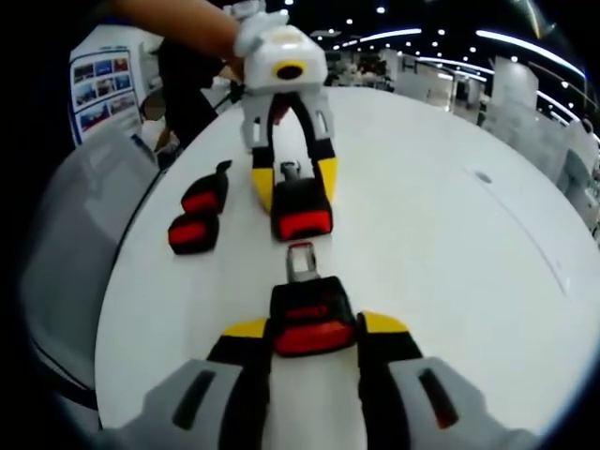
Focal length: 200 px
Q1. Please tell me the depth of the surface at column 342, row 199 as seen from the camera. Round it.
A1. Roughly 9 in

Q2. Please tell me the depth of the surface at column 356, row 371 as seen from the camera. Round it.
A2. Roughly 4 in

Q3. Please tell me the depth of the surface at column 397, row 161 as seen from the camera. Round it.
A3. Roughly 11 in

